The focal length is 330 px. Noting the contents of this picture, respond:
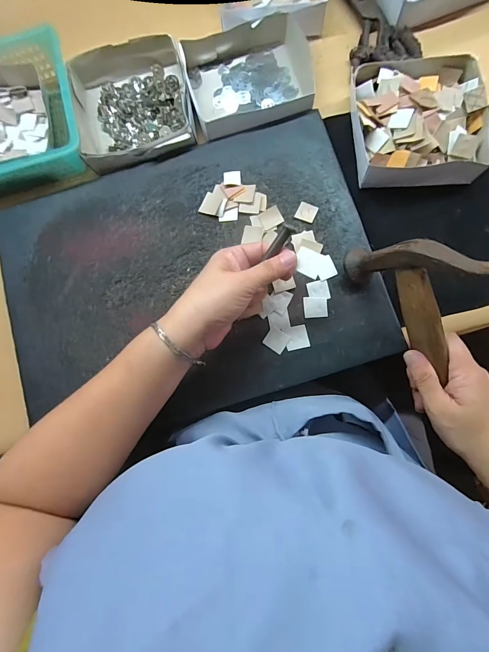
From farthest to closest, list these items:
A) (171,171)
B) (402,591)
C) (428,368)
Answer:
(171,171) > (428,368) > (402,591)

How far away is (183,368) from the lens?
28.7 centimetres

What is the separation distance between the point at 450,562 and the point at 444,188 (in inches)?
14.95

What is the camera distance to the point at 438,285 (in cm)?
37.3

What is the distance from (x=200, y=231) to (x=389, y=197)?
22.7 centimetres

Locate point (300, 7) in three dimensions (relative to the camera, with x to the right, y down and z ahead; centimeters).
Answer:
(6.6, -37.7, 38.5)

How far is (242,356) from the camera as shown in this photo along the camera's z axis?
1.128 ft

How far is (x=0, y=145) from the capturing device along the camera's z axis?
0.394 metres

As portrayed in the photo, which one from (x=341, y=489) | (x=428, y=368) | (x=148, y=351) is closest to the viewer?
(x=341, y=489)

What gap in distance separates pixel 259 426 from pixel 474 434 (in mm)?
188

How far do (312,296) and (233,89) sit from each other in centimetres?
28.8

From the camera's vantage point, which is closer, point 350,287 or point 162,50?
point 350,287

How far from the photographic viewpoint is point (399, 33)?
15.26 inches

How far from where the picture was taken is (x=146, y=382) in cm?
26.2

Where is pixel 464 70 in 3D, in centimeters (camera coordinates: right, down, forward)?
(24.9, -29.0, 37.0)

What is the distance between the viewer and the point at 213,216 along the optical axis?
0.364m

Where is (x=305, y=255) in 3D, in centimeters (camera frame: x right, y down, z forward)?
(5.5, -6.3, 29.2)

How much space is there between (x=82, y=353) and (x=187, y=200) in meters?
0.207

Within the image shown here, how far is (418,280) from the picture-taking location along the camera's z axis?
0.923 ft

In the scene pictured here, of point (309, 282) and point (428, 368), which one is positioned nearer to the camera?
point (428, 368)

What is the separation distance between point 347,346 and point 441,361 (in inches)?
3.39

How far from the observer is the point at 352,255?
0.326 m

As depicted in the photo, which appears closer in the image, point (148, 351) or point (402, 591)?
point (402, 591)
